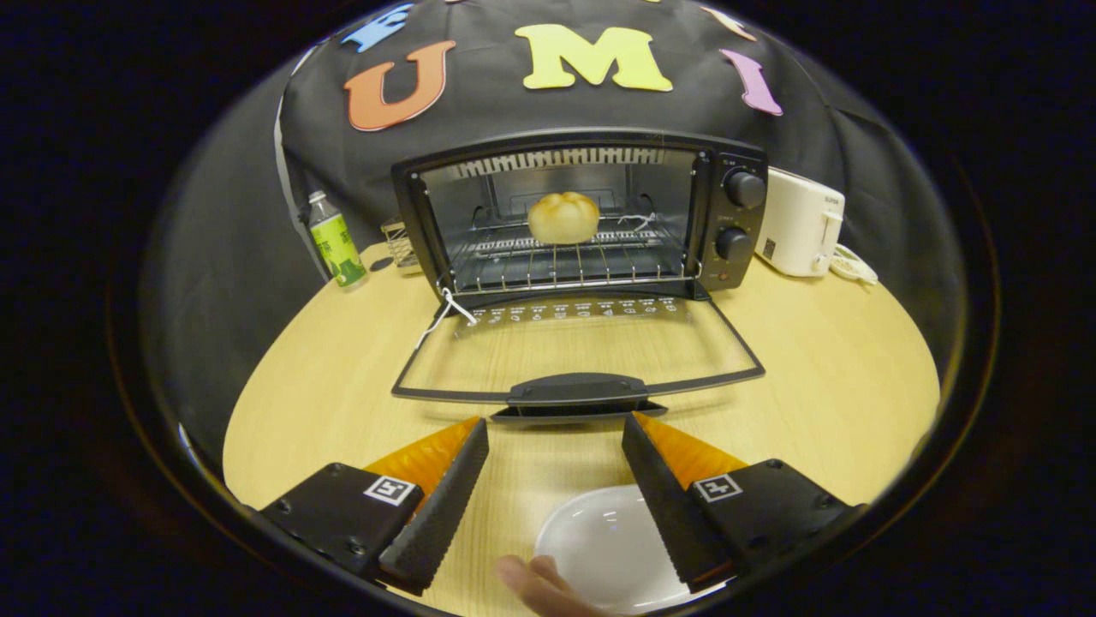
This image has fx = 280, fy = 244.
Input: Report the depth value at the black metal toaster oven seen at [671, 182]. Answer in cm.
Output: Around 24.1 cm.
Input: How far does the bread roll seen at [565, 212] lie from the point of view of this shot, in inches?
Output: Around 8.9 in.
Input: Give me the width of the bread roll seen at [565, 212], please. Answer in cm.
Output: Around 6.2 cm.
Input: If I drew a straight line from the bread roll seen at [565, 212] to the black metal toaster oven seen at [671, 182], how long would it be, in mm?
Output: Around 127 mm.
